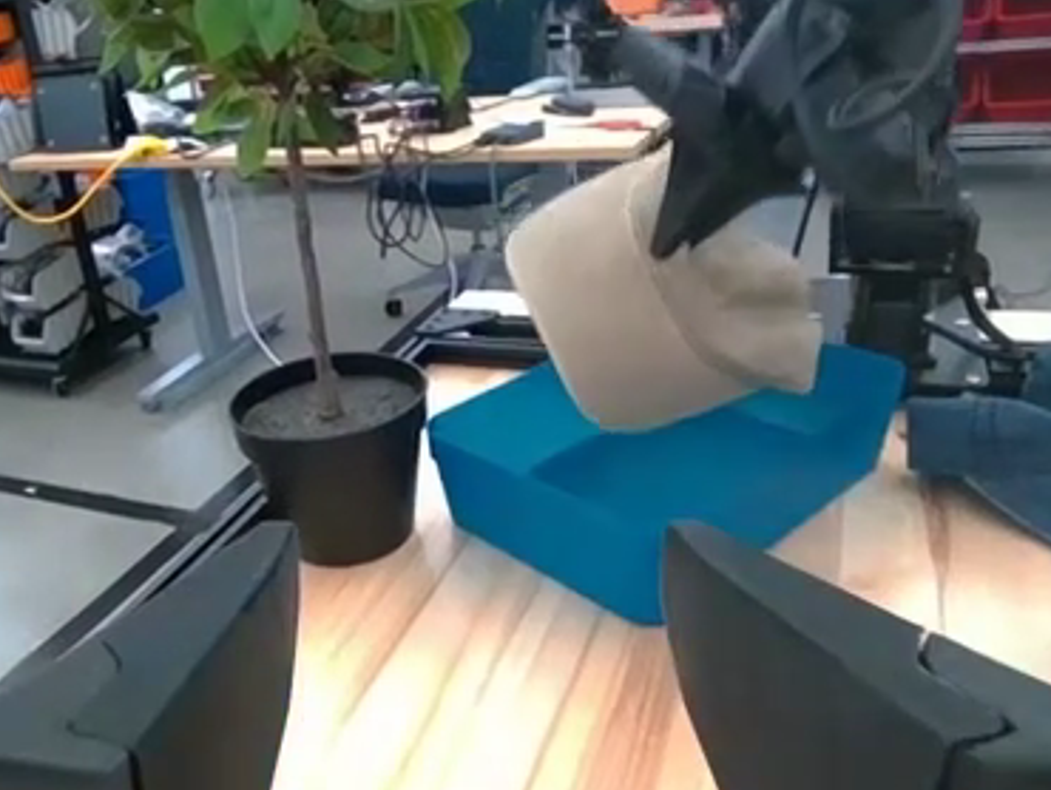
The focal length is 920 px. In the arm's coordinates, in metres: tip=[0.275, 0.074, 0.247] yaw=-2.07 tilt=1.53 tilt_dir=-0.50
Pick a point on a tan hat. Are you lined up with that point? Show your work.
Tan hat: at (666, 302)
Going straight down, the gripper lands: below the picture
Gap right in the picture ≈ 0.117 m
Gap up in the picture ≈ 0.366 m
Picture right, in the arm's axes = (cos(yaw), sin(yaw)) = (cos(-2.07), sin(-2.07)) = (-0.479, -0.878)
Picture up, in the arm's axes = (-sin(yaw), cos(yaw)) = (0.878, -0.479)
Move = gap right · picture right + gap up · picture up = 0.117 · (-0.479, -0.878) + 0.366 · (0.878, -0.479) = (0.265, -0.278) m
New position = tip + move = (0.275, 0.074) + (0.265, -0.278) = (0.540, -0.204) m
Length of the move = √(0.265² + (-0.278)²) = 0.384 m
Lined up (within 0.02 m)? 0.384 ≥ 0.02, so no
